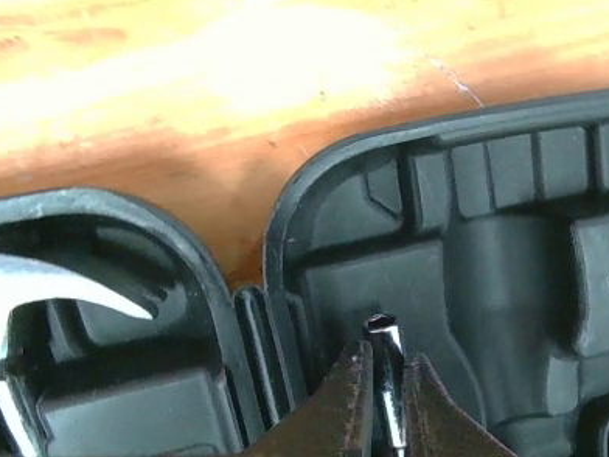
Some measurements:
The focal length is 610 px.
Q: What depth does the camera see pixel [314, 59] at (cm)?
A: Around 15.6 centimetres.
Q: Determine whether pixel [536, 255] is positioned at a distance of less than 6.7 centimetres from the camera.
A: No
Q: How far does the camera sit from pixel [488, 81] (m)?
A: 0.161 metres from the camera.
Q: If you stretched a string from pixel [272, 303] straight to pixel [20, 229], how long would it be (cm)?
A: roughly 5.6 centimetres
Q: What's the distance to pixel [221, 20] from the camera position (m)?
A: 0.153 metres.
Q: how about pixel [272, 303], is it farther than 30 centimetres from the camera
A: No
